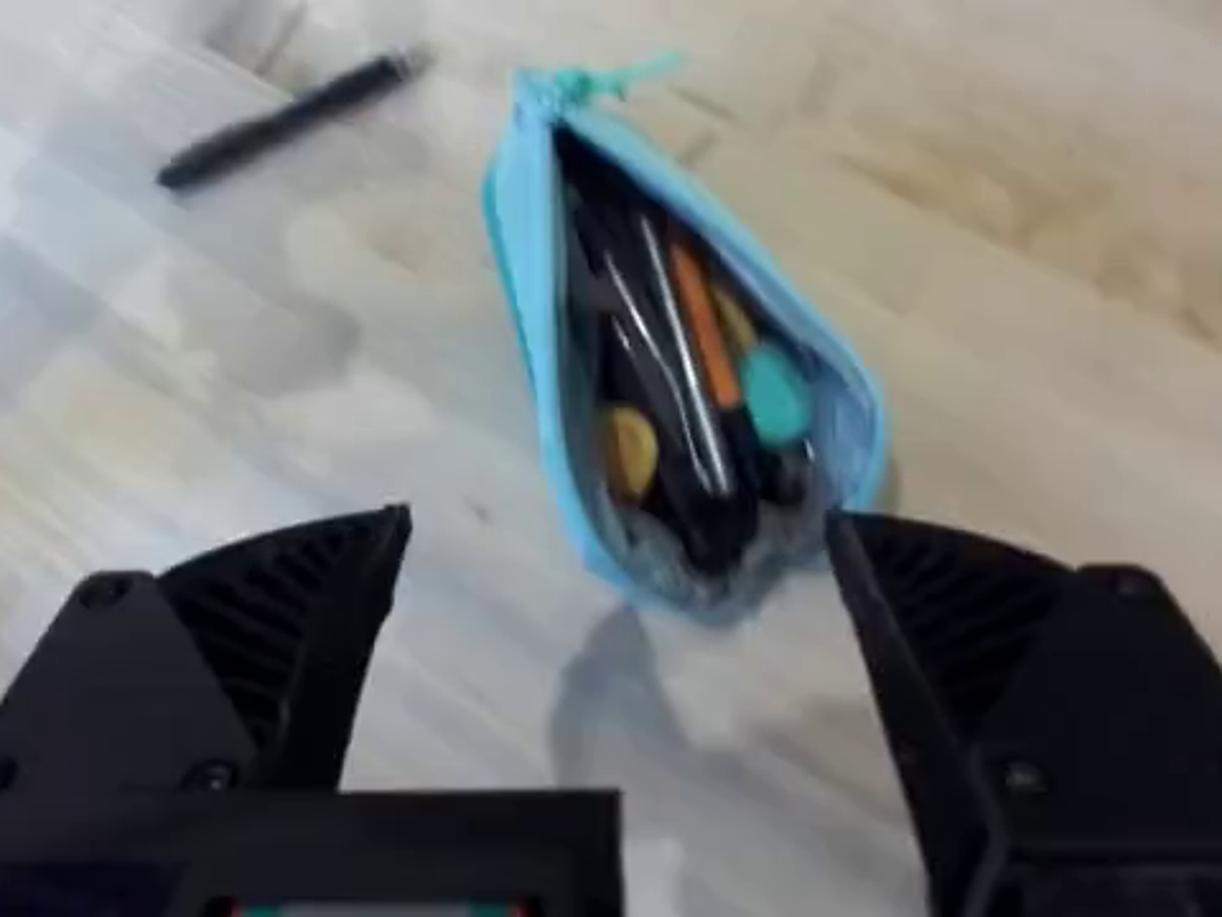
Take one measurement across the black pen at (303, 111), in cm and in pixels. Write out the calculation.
Real size: about 14.3 cm
Edge pixels: (162, 182), (424, 51)
Size in the image = sqrt((424 - 162)^2 + (182 - 51)^2) = 293 px
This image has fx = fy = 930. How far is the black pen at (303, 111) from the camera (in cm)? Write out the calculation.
Distance from the camera = focal length * real size / size in the image = 930 * 14.3 / 293 = 45.4 cm
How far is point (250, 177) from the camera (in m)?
0.457
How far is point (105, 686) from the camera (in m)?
0.126
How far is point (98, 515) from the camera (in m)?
0.428
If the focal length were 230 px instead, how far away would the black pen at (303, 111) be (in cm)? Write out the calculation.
Distance from the camera = focal length * real size / size in the image = 230 * 14.3 / 293 = 11.2 cm
